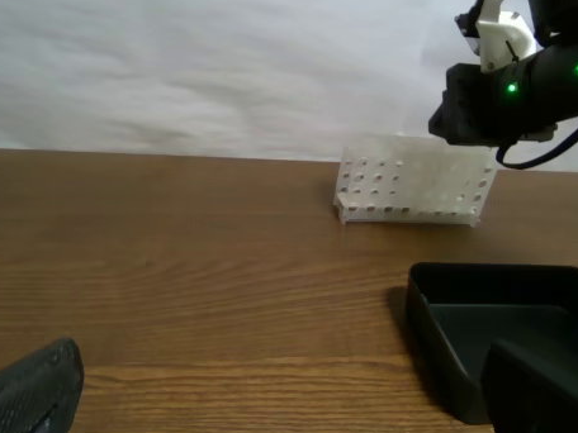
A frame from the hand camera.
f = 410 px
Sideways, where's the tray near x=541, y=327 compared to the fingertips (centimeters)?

right by 22.3 centimeters

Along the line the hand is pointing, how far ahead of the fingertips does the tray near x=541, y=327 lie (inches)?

8.9 inches

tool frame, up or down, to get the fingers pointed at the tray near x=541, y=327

down

